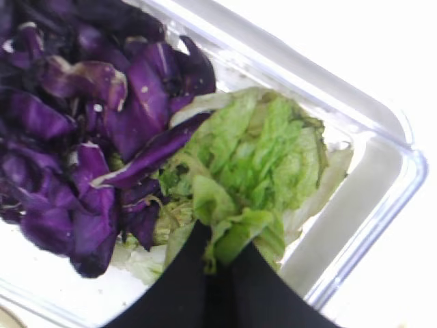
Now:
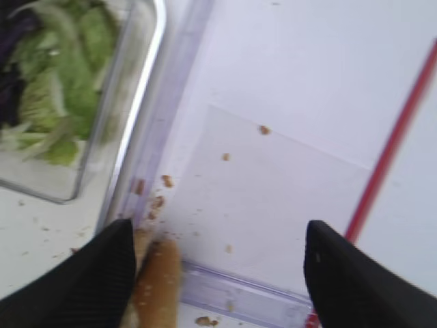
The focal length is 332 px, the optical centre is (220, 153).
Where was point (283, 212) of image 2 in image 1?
out of view
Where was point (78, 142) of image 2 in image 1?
hidden
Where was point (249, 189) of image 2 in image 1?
out of view
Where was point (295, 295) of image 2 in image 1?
out of view
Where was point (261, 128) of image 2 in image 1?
out of view
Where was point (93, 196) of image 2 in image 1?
out of view
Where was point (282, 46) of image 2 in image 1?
out of view
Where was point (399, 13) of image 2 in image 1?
out of view
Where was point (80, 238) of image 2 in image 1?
out of view
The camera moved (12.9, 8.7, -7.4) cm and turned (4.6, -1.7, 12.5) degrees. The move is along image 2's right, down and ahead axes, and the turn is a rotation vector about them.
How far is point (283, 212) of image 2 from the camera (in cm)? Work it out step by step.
Same point in image 1: out of view, so can't triangulate
Depth ≈ 26.1 cm
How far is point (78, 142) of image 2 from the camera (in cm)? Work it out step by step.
Same point in image 1: hidden, so can't triangulate
Depth ≈ 24.4 cm
